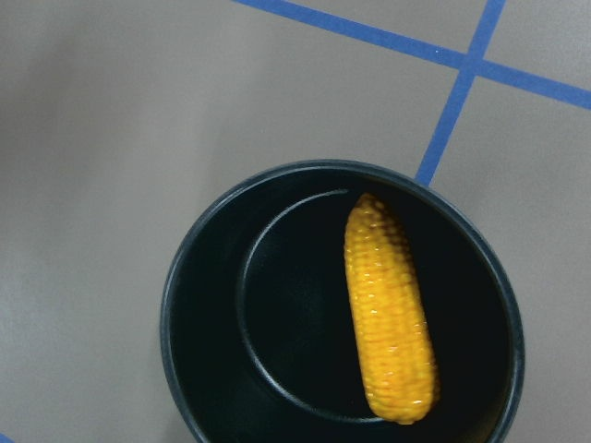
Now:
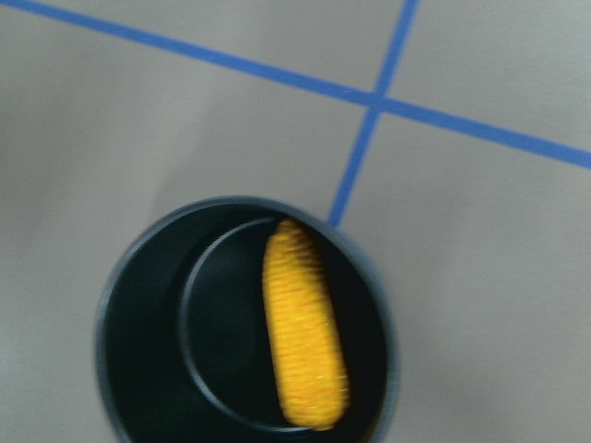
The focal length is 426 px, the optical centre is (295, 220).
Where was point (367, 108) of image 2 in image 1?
[459, 71]
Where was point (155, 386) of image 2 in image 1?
[219, 372]
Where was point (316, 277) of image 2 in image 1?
[405, 257]
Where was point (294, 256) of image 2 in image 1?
[380, 232]
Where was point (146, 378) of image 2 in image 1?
[210, 364]
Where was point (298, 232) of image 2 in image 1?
[382, 206]
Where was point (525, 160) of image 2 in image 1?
out of view
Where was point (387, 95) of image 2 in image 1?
[483, 57]
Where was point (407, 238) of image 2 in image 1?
[500, 218]
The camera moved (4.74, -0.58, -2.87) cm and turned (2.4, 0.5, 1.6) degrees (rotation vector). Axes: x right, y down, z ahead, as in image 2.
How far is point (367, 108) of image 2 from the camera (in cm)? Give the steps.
Same point in image 1: (459, 71)
Lens distortion: small
Without the rotation = (459, 71) rotated by (-2.4, -0.5, -1.6) degrees = (449, 87)
Parallax in x = 449 - 367 = 82 px
Pixels from centre = 449 - 295 = 154 px
Depth = (focal length · move right - pixels from centre · move ahead) / parallax = (426 · 4.74 - 154 · (-2.87)) / 82 = (2019.24 - (-441.98)) / 82 = 2461.22 / 82 = 30.0 cm
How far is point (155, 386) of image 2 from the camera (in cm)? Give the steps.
Same point in image 1: (219, 372)
Lens distortion: small
Without the rotation = (219, 372) rotated by (-2.4, -0.5, -1.6) degrees = (218, 395)
Parallax in x = 218 - 155 = 63 px
Pixels from centre = 218 - 295 = -77 px
Depth = (focal length · move right - pixels from centre · move ahead) / parallax = (426 · 4.74 - (-77) · (-2.87)) / 63 = (2019.24 - 220.99) / 63 = 1798.25 / 63 = 28.5 cm
